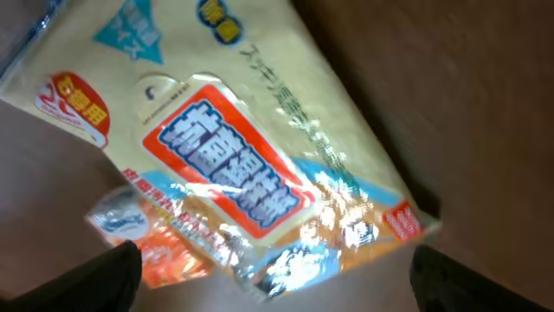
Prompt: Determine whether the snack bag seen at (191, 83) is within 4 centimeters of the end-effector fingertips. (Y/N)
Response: N

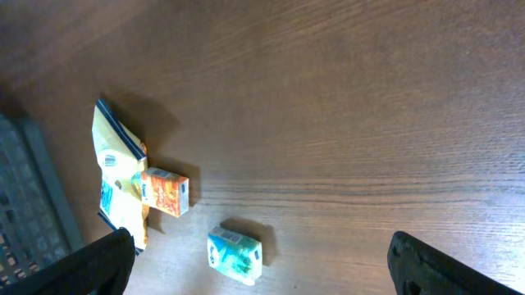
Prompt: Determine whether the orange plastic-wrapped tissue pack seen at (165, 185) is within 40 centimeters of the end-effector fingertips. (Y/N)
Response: Y

